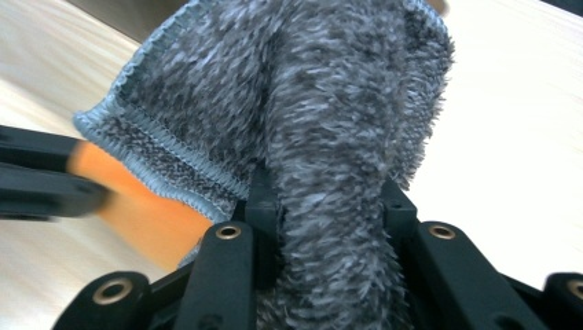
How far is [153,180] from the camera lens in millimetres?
89

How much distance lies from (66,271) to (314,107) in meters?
0.183

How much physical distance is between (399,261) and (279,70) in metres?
0.060

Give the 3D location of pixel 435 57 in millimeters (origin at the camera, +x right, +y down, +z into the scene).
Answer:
(50, -37, 102)

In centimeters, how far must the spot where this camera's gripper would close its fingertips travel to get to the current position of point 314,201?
3.9

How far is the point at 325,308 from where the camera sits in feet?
0.217

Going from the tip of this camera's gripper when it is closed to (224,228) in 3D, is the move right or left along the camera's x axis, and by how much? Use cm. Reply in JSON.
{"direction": "left", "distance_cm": 2.5}

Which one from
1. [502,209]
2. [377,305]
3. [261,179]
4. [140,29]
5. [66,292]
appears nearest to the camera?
[377,305]

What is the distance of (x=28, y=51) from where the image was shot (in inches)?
9.47

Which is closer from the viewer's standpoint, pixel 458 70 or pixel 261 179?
pixel 261 179

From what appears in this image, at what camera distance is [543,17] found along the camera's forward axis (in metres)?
0.315

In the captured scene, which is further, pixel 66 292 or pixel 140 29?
pixel 140 29

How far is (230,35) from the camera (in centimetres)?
8.8

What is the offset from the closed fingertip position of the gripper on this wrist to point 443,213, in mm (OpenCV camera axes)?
(98, 28, 95)

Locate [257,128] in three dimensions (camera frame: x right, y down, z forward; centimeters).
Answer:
(-1.0, -1.1, 9.4)

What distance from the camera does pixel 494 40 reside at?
29.2 centimetres

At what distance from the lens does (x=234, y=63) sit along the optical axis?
0.292 ft

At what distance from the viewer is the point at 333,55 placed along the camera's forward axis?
0.266 feet

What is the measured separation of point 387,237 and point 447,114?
21.0 centimetres

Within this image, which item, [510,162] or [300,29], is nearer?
[300,29]

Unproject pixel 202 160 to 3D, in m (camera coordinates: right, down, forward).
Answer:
(-0.028, -0.001, 0.095)

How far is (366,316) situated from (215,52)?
8.0 cm

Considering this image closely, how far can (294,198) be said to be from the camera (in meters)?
0.075

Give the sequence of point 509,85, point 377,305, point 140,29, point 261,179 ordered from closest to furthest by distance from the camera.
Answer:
point 377,305
point 261,179
point 140,29
point 509,85

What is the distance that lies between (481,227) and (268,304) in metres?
0.192

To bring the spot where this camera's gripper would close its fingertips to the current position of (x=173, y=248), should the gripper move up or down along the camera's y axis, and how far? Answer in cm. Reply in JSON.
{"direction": "down", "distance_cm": 2.2}

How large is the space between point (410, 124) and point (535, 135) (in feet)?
0.679
